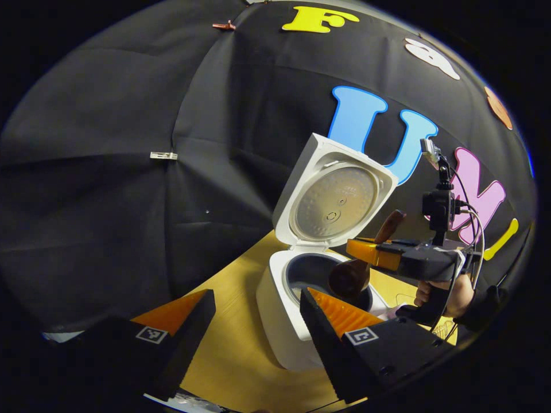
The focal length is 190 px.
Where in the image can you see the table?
[231,366]

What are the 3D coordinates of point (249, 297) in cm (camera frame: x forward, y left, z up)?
(38.8, 5.8, -24.7)

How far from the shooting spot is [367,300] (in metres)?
0.303

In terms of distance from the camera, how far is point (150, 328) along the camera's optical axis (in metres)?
0.058

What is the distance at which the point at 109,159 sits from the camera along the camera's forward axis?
330 millimetres

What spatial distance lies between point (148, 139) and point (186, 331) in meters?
0.567

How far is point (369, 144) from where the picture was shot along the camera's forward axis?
1.539 ft

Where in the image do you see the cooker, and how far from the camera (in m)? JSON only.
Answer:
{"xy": [288, 313], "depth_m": 0.229}

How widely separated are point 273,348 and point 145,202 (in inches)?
23.30

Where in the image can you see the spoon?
(351,276)

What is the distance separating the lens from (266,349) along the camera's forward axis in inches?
10.26

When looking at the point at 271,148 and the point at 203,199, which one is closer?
the point at 271,148

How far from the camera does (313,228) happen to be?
380 mm

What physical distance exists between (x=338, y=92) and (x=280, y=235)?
0.490 m

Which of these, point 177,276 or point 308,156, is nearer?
point 308,156

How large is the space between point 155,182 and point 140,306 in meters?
0.666

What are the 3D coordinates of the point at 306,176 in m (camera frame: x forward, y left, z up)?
(0.275, -0.048, 0.052)

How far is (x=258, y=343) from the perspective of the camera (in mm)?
271

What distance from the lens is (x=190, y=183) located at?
24.49 inches

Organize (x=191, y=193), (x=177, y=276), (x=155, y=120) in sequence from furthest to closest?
(x=177, y=276) > (x=191, y=193) > (x=155, y=120)
